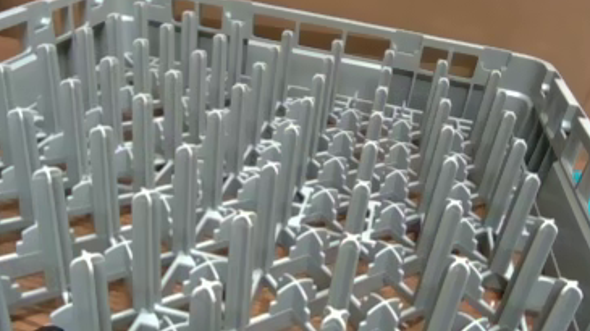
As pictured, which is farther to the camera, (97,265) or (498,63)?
(498,63)

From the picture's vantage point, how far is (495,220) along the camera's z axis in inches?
16.15

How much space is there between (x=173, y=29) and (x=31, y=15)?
0.154 meters

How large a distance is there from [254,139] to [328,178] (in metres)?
0.084

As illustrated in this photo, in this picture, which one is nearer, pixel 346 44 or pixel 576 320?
pixel 576 320

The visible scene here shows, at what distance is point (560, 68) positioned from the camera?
0.547 metres

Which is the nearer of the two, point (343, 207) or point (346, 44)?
point (343, 207)

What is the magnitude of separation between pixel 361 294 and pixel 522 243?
0.128m

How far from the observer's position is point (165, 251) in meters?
0.350

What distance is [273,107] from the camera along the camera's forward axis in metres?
0.537

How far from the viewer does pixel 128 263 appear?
0.320 meters

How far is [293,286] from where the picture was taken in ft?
0.970

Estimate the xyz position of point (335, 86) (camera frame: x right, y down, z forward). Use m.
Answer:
(0.045, -0.086, 0.569)

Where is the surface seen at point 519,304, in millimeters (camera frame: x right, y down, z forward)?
(139, 86, 315)

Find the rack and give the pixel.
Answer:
[293,202]

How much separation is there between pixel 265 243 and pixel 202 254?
0.045 m

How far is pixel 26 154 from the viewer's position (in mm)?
367

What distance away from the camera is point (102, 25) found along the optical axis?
58.7 centimetres
